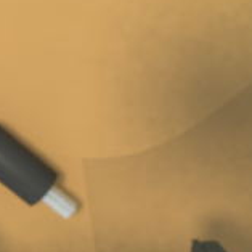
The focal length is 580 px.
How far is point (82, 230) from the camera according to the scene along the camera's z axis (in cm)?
17.1

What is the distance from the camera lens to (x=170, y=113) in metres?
0.164

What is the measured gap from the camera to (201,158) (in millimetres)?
169

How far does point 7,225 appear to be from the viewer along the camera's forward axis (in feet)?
0.547

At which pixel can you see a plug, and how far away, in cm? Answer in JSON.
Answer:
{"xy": [11, 164], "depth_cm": 14.9}
